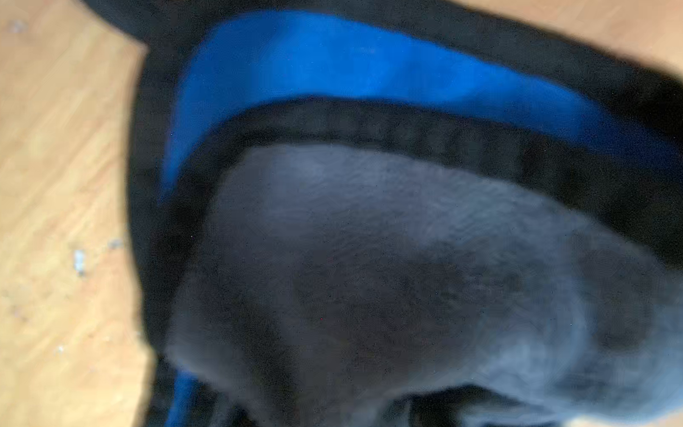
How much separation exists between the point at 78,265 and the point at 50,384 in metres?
0.05

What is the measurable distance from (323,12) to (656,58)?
3.54 inches

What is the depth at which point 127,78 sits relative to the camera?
0.269ft

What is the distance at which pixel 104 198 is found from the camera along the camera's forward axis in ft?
0.29

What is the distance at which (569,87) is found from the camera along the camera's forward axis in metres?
0.08

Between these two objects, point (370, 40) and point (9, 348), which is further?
point (9, 348)

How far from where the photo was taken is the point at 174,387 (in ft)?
0.31

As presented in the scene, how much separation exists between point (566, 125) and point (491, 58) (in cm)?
2.7

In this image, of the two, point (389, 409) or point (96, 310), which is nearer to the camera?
point (389, 409)

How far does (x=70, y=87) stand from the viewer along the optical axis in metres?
0.08

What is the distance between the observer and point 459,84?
79mm

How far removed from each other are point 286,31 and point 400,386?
0.09m

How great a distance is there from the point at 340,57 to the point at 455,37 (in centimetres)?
3.1

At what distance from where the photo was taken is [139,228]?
0.287 feet

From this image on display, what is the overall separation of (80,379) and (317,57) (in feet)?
0.44

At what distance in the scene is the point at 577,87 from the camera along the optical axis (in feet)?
0.26

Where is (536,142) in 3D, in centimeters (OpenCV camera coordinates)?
(5.2, -1.8, 8.0)

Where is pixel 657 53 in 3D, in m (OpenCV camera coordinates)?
(0.084, -0.040, 0.081)

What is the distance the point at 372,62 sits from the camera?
7.8 cm

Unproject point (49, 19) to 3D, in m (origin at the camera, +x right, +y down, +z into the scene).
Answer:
(-0.085, -0.053, 0.079)
